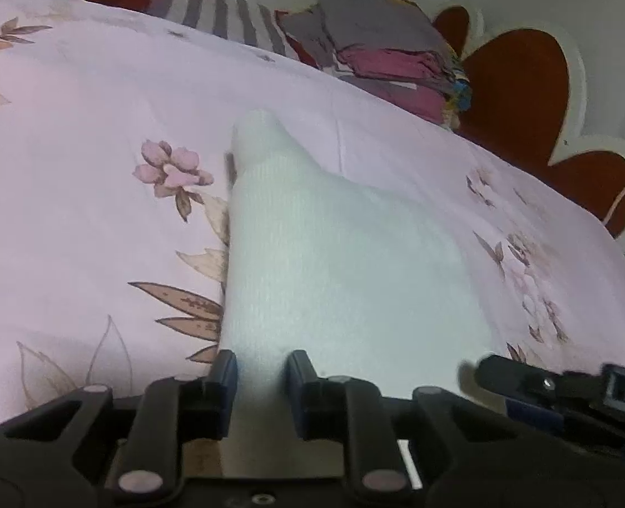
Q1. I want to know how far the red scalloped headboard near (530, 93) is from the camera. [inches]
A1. The red scalloped headboard near (530, 93) appears at a camera distance of 49.6 inches.

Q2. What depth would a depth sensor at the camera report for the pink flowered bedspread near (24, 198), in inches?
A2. The pink flowered bedspread near (24, 198) appears at a camera distance of 6.9 inches.

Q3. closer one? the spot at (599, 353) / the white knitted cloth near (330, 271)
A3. In this photo, of the spot at (599, 353) and the white knitted cloth near (330, 271), the one closer to the camera is the white knitted cloth near (330, 271).

